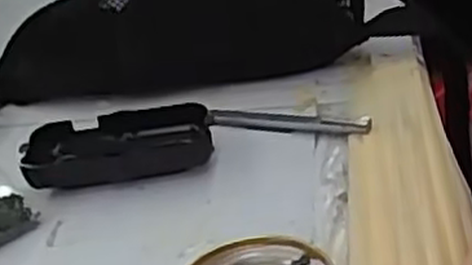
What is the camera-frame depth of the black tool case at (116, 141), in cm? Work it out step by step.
Edges: (20, 161), (211, 133)
Actual size across the view ≈ 11.8 cm
Apparent size = √((211 − 20)² + (161 − 133)²) = 193 px
Focal length ≈ 810 px
Distance from the camera = focal length × actual size / apparent size = 810 × 11.8 / 193 = 49.5 cm
